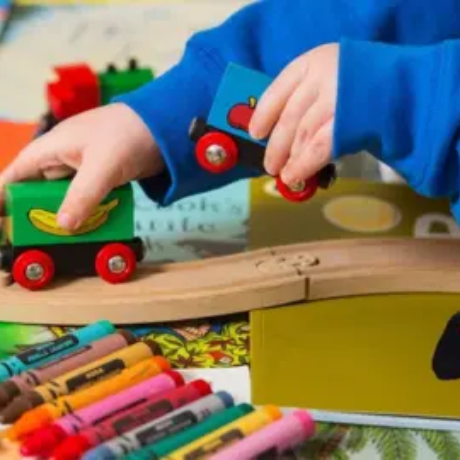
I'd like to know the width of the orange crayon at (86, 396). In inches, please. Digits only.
0.3
